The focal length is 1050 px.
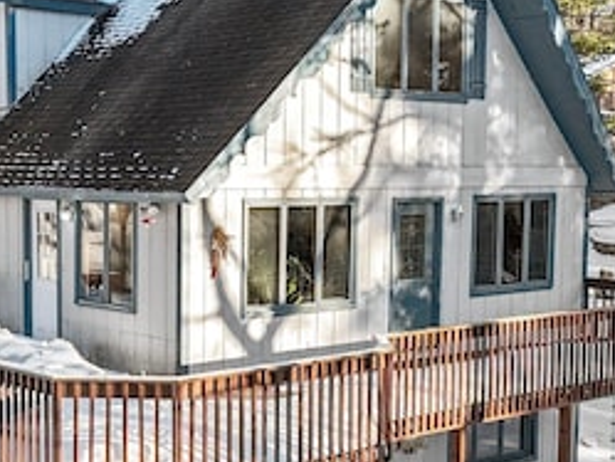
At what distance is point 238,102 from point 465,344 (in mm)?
3576

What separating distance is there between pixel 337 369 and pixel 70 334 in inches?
157

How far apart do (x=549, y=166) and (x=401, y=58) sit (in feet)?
10.8

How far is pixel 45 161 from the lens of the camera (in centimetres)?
1264

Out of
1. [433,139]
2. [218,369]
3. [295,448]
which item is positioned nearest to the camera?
[295,448]

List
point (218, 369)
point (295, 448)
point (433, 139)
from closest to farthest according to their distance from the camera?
point (295, 448) < point (218, 369) < point (433, 139)

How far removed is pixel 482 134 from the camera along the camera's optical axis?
1437cm

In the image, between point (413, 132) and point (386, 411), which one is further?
point (413, 132)

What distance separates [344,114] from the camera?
41.4 feet

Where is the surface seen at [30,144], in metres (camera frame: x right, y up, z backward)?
(-3.56, 1.12, -13.24)

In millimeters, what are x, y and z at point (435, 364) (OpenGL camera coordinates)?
(1317, -1384, -10993)

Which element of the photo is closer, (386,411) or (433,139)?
(386,411)

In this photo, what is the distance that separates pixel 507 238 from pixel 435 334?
4304mm

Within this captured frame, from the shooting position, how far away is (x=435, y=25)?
13.7 meters

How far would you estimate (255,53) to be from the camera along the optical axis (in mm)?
12141

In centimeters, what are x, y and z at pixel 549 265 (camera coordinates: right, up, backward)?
(348, -51, -1559)

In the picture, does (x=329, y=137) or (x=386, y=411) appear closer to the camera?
(x=386, y=411)

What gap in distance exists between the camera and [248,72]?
1185 cm

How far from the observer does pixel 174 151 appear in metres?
11.3

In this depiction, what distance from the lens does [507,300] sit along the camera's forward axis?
14.9m

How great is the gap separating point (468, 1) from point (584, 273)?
4.67 m

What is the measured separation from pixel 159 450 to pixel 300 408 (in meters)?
1.49

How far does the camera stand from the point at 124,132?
40.1 feet
